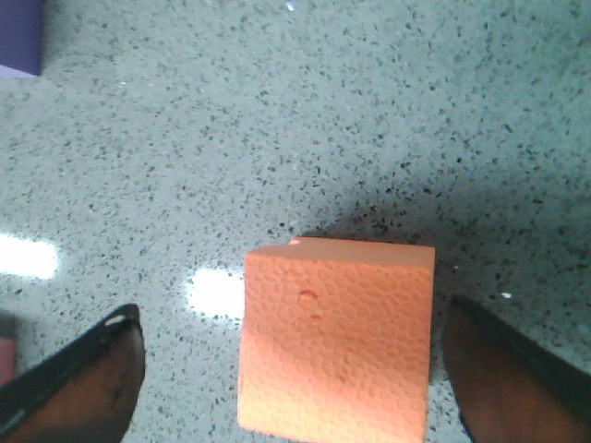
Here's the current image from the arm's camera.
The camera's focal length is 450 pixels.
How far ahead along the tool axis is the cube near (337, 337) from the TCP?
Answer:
Approx. 0.8 in.
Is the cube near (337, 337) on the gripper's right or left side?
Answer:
From what I can see, right.
